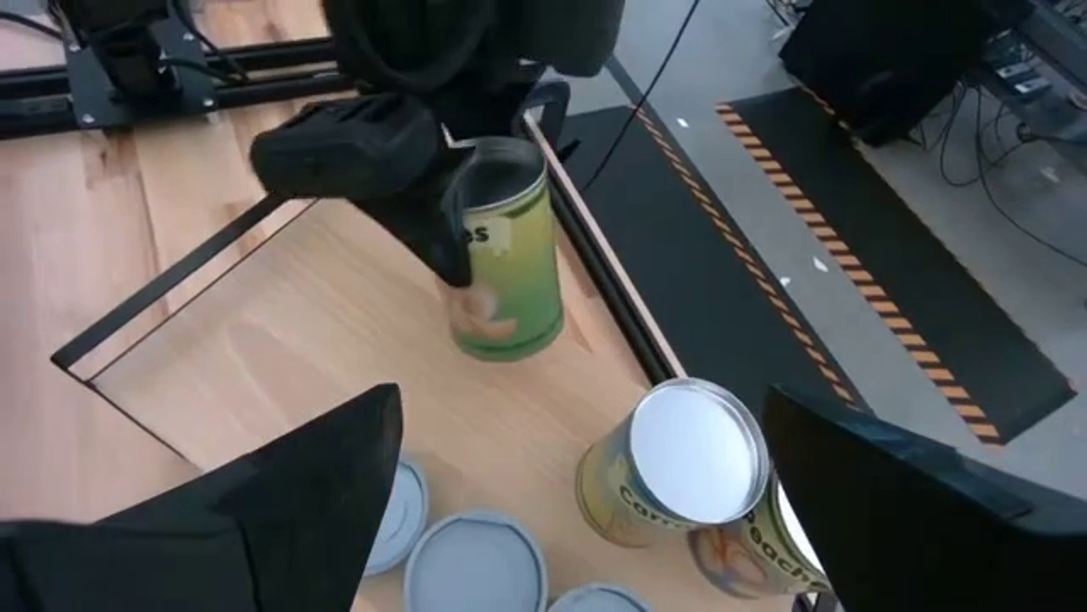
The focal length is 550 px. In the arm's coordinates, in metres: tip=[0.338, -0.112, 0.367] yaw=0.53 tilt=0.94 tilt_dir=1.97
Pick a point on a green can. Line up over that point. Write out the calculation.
Green can: at (506, 255)
Where the gripper would land: (493, 549)
Error right in the picture: about -0.007 m (as if seen from straight overhead; perspective puts the point's pixel right of the landing spot)
Error up in the picture: about 0.117 m
Picture right, in the arm's axes = (cos(yaw), sin(yaw)) = (cos(0.53), sin(0.53)) = (0.863, 0.506)
Picture up, in the arm's axes = (-sin(yaw), cos(yaw)) = (-0.506, 0.863)
Move = error right * picture right + error up * picture up = -0.007 * (0.863, 0.506) + 0.117 * (-0.506, 0.863) = (-0.065, 0.097) m
Goal = tip + move = (0.338, -0.112) + (-0.065, 0.097) = (0.273, -0.015) m
Distance to move = sqrt((-0.065)^2 + 0.097^2) = 0.117 m
Already lined up (within 0.02 m)? 0.117 >= 0.02, so no
